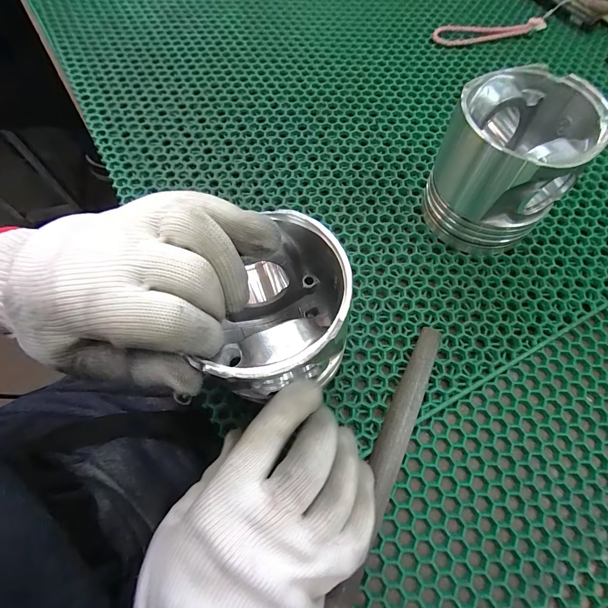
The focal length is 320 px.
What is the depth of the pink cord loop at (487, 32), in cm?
36.5
